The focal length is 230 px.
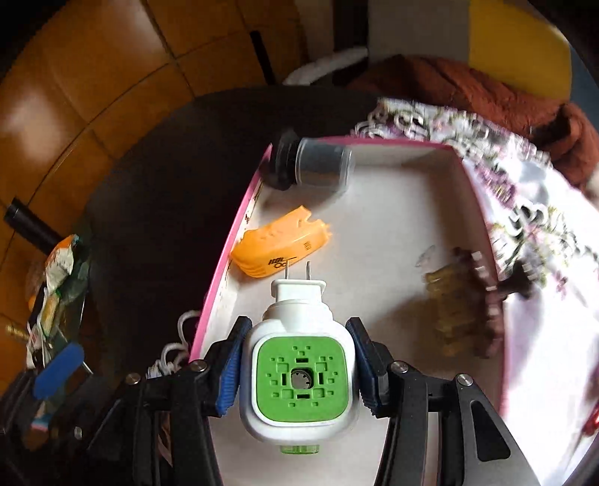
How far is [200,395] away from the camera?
63mm

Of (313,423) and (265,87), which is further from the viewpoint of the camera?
(265,87)

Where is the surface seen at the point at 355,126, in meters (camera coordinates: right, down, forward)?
(0.074, -0.174, 0.253)

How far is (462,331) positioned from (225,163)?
12.02 inches

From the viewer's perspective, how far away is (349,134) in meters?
0.248

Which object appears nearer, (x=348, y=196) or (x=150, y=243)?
(x=348, y=196)

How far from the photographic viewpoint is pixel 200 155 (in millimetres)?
308

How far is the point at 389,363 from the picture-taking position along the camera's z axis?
80mm

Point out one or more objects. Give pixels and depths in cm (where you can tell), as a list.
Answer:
- pink-rimmed tray (225, 261): 16.1 cm
- embroidered cloth (543, 231)

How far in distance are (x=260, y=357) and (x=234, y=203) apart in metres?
0.184

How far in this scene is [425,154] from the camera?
6.99 inches

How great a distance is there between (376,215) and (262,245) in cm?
9.4

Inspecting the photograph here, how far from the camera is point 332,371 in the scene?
0.273 ft

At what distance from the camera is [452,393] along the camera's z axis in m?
0.060

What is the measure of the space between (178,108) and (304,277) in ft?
2.398

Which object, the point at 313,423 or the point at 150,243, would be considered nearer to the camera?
the point at 313,423

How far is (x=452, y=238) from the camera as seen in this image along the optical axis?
151mm

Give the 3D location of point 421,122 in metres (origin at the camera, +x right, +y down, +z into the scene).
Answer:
(0.153, -0.173, 0.218)
